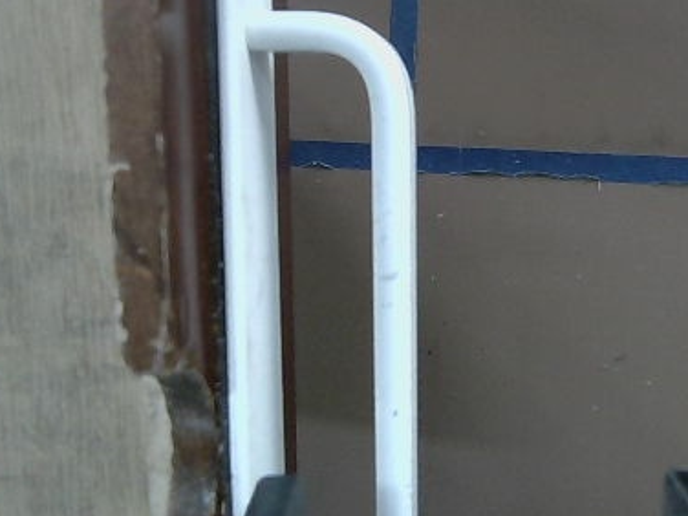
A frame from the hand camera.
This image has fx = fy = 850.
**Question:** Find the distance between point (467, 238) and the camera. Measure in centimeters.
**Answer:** Around 30.4 centimeters

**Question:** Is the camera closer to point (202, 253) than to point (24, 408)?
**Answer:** Yes

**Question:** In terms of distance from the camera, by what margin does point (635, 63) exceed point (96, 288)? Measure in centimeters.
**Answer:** Around 6.3 centimeters

